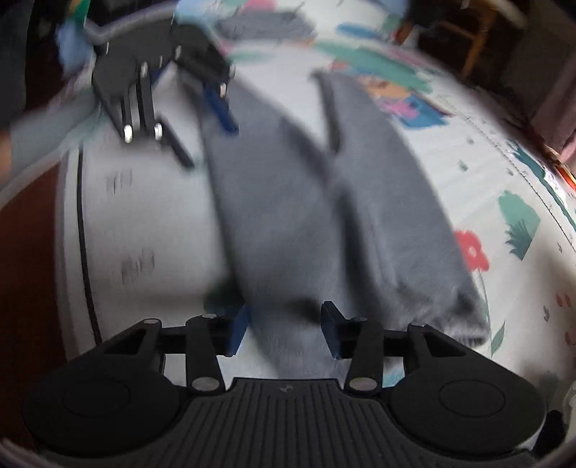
distance camera to the spot at pixel (79,117):
25.7cm
depth to the spot at pixel (180,365):
13.6cm
the spot at pixel (495,339) camera distance:
19.0cm
depth of the spot at pixel (153,295):
17.1cm
measured depth of the spot at pixel (64,205):
19.7cm
the spot at pixel (121,89) depth estimate:
16.5cm
the spot at pixel (79,117) to the spot at pixel (121,89) straight line:
17.6cm
Euclidean distance the spot at pixel (180,365) to the spot at pixel (495,339):
27.8cm
